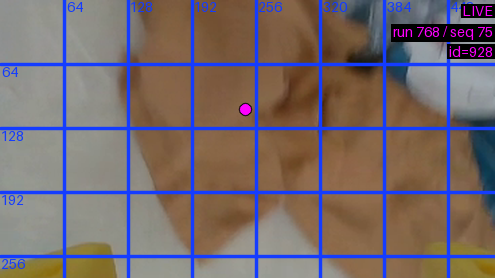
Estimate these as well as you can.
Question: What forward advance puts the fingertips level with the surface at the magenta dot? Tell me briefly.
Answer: Something like 6.8 inches.

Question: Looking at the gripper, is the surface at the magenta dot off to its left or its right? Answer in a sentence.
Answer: I'm going with left.

